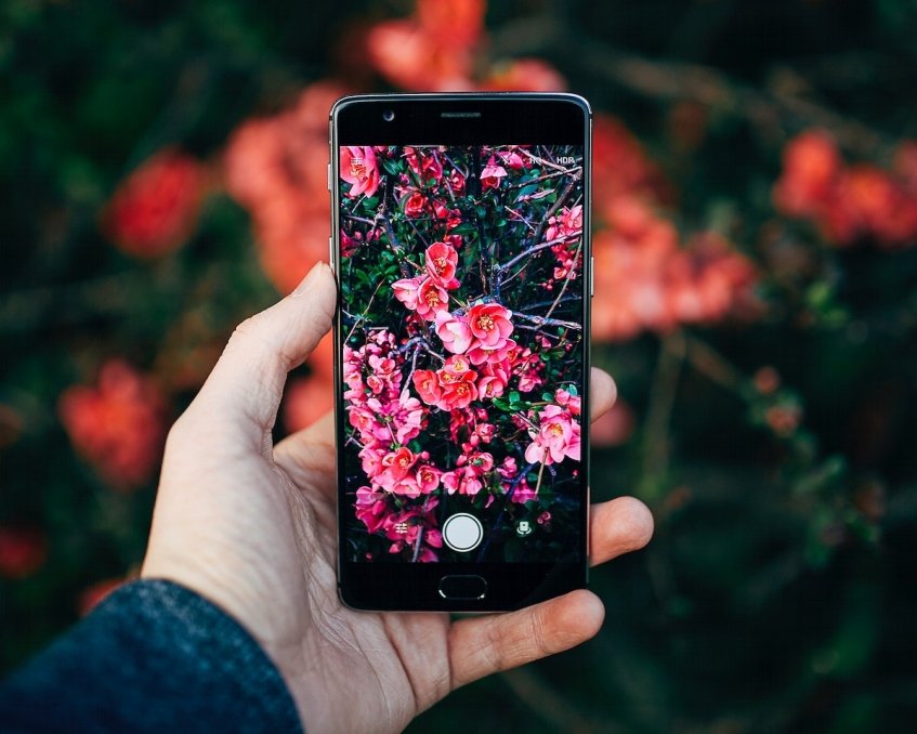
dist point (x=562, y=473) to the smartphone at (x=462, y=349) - 48 millimeters
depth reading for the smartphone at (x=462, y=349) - 361 millimeters
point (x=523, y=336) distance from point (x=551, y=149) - 56 millimeters
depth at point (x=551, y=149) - 360 millimeters
